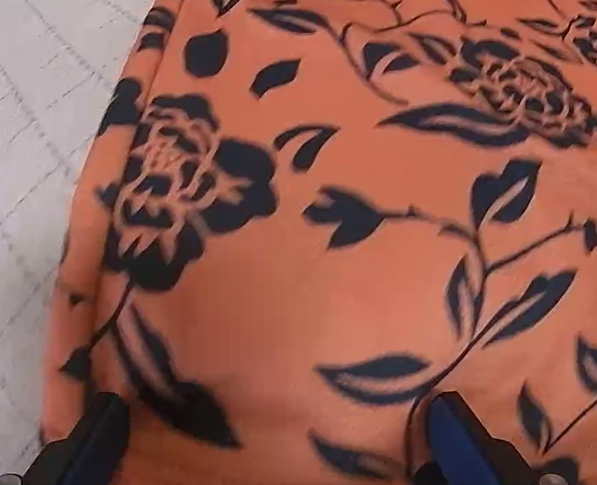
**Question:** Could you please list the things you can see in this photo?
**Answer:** Patterned fabric, pale quilted-looking surface, two gripper fingertips

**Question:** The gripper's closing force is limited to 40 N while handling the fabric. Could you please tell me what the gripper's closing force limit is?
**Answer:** 40 N

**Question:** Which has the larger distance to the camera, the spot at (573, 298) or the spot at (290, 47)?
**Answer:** The spot at (290, 47)

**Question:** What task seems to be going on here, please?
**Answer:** The gripper seems to be positioned over a piece of fabric, perhaps to grasp or fold it.

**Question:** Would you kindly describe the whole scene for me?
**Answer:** An orange cloth printed with dark flowers, leaves and stems fills most of the view. A pale surface with a faint diamond line pattern shows along the left side. Two dark gripper fingertips with blue on them reach in from the bottom edge.

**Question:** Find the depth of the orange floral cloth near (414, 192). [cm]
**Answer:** 13.7 cm

